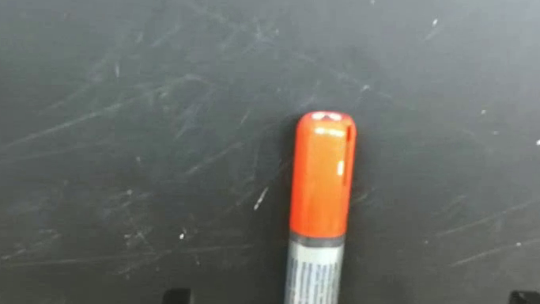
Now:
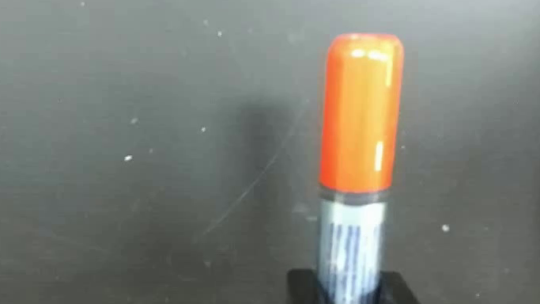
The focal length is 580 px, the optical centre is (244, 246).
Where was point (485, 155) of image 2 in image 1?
out of view
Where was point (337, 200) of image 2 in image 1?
moved
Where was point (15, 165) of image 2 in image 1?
out of view
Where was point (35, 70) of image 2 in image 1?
out of view
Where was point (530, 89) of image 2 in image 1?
out of view
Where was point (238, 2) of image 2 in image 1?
out of view
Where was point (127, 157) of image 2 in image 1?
out of view
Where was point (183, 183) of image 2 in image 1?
out of view
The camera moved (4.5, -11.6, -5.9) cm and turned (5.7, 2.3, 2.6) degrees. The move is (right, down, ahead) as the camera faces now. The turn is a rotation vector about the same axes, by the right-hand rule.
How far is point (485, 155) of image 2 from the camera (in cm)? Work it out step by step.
Same point in image 1: out of view, so can't triangulate
Depth ≈ 21.4 cm
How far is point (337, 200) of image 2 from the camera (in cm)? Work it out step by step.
Same point in image 1: it moved, so can't triangulate
Depth ≈ 15.2 cm
